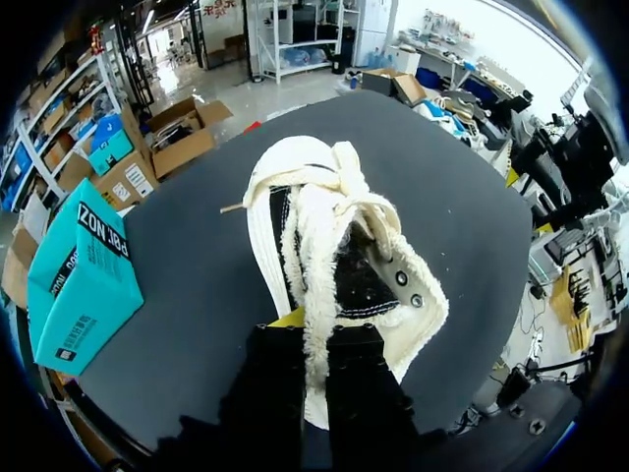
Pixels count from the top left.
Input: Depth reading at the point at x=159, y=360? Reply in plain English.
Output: 193 millimetres from the camera.
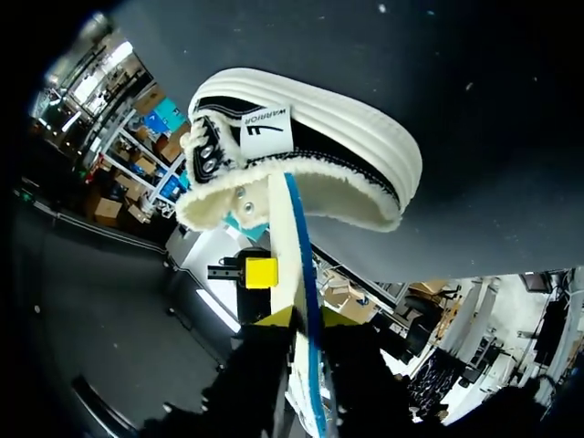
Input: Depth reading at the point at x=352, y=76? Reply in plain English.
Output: 82 millimetres from the camera.
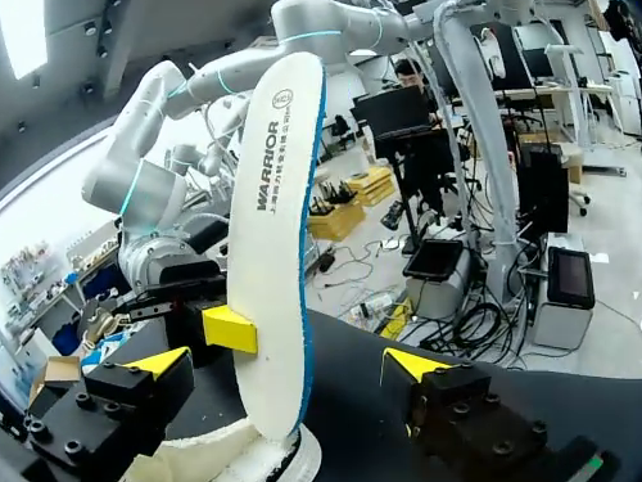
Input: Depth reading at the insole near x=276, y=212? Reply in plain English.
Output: 141 millimetres from the camera.
